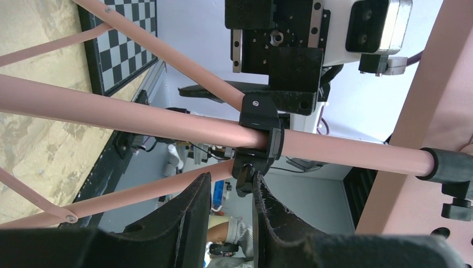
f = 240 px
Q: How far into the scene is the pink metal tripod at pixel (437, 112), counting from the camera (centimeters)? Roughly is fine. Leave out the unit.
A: 19
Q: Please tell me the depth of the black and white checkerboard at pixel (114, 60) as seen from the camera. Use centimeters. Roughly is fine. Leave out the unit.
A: 45
